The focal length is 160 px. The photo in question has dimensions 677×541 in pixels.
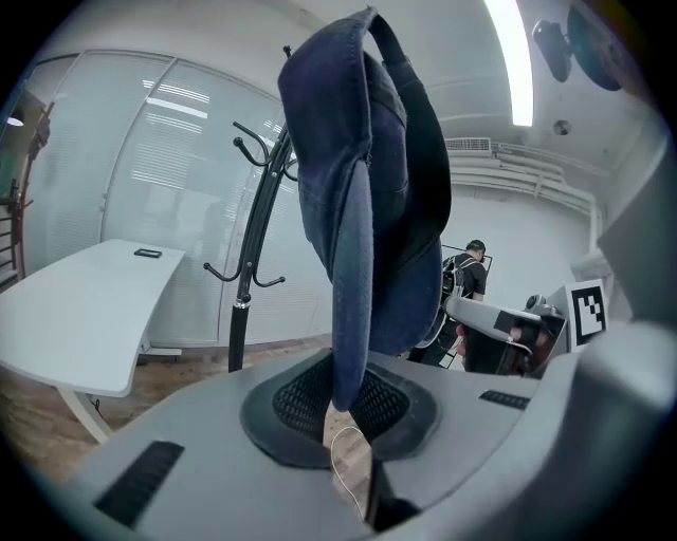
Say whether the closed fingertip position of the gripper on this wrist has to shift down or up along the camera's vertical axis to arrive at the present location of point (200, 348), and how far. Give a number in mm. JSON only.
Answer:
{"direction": "down", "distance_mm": 644}

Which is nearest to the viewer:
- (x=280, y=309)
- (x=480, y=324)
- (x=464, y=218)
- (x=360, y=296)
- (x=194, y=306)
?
(x=360, y=296)

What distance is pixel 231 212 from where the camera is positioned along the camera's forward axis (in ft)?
3.512

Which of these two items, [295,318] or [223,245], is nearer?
[223,245]

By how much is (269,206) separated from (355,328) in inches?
15.82

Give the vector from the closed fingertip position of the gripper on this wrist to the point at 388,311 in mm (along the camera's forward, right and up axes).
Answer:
(32, 40, 15)

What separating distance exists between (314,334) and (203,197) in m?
1.970

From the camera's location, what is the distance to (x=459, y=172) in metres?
1.630

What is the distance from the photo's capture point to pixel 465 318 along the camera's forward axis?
136mm

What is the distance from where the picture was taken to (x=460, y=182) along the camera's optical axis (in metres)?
1.749

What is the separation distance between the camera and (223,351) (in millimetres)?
1186

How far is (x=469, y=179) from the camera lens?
5.364 feet

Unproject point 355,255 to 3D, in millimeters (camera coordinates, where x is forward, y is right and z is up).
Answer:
(73, 9, 7)

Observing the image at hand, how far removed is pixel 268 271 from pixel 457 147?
2638 mm

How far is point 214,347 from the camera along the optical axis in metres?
1.173

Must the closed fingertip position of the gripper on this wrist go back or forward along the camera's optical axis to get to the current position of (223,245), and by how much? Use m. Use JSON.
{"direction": "forward", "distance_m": 0.994}

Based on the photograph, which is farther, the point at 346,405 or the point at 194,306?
the point at 194,306

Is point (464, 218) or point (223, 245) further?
point (464, 218)

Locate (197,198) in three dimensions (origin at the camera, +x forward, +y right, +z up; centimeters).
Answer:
(86.8, -99.5, 51.1)

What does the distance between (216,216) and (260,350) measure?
1.298 metres

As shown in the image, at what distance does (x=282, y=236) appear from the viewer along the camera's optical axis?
143.0cm

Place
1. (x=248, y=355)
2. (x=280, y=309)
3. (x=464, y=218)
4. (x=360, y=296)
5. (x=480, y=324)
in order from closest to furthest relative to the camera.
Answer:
(x=360, y=296) → (x=480, y=324) → (x=248, y=355) → (x=280, y=309) → (x=464, y=218)

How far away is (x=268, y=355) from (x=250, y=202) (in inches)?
55.82

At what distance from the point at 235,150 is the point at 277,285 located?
49.17 inches

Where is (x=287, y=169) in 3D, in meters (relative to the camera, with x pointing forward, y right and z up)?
(0.374, -0.132, 0.266)

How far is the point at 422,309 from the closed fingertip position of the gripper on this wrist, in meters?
0.083

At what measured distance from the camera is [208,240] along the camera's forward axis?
1.016 meters
